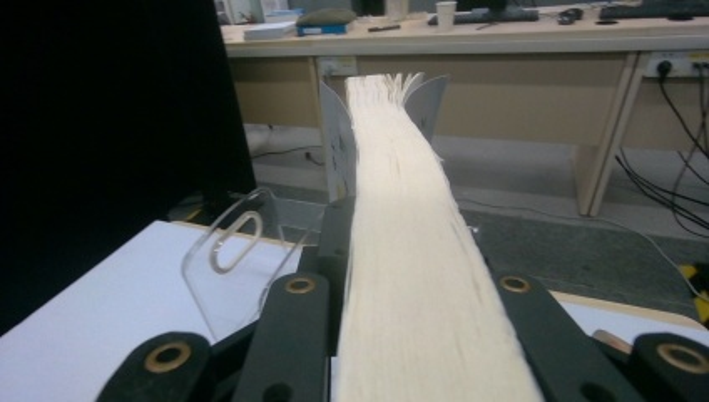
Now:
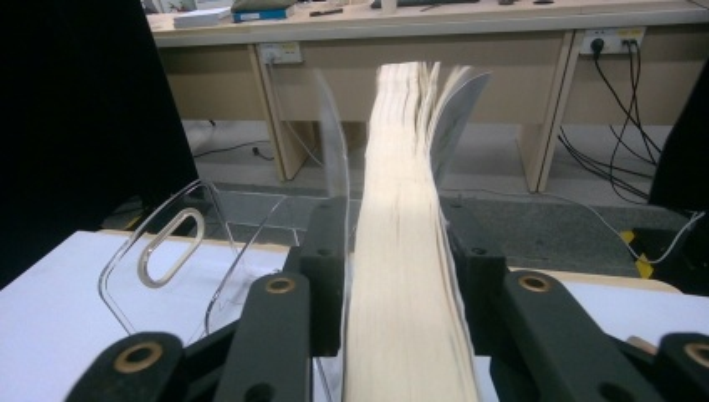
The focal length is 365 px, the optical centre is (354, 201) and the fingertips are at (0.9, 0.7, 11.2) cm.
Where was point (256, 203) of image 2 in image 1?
[305, 207]
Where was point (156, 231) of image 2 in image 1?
[225, 228]
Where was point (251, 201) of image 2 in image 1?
[301, 205]
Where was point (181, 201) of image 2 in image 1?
[246, 204]
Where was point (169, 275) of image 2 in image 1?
[232, 264]
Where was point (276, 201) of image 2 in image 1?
[323, 208]
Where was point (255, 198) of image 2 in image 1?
[305, 205]
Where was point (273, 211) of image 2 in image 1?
[320, 218]
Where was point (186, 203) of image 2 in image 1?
[250, 206]
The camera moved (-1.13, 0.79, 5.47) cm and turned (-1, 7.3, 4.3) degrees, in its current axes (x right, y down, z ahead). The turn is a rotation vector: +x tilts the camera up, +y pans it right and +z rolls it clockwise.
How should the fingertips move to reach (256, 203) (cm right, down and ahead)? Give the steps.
Match in image 1: (305, 207)
Lens distortion: small
Corrected for the turn = (305, 207) rotated by (1, -7.3, -4.3) degrees = (257, 206)
Disparity in y = 206 - 203 = 3 px, too small to triangulate
Depth by eye ≈ 35.4 cm
Right of the camera = (x - centre x) × depth / focal length = (256 - 354) × 35.4 / 365 = -9.5 cm
Down from the camera = (y - centre y) × depth / focal length = (203 - 201) × 35.4 / 365 = 0.2 cm
Offset = (right, down, depth) - fingertips = (-9.5, 0.2, 35.4) - (0.9, 0.7, 11.2) = (-10.4, -0.5, 24.2) cm
Would the fingertips close on that exact spot? no
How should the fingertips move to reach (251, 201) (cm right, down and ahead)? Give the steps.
Match in image 1: (301, 205)
Lens distortion: small
Corrected for the turn = (301, 205) rotated by (1, -7.3, -4.3) degrees = (253, 204)
Disparity in y = 204 - 201 = 3 px, too small to triangulate
Depth by eye ≈ 35.5 cm
Right of the camera = (x - centre x) × depth / focal length = (251 - 354) × 35.5 / 365 = -10.0 cm
Down from the camera = (y - centre y) × depth / focal length = (201 - 201) × 35.5 / 365 = 0.0 cm
Offset = (right, down, depth) - fingertips = (-10.0, 0.0, 35.5) - (0.9, 0.7, 11.2) = (-10.9, -0.7, 24.3) cm
Would the fingertips close on that exact spot? no
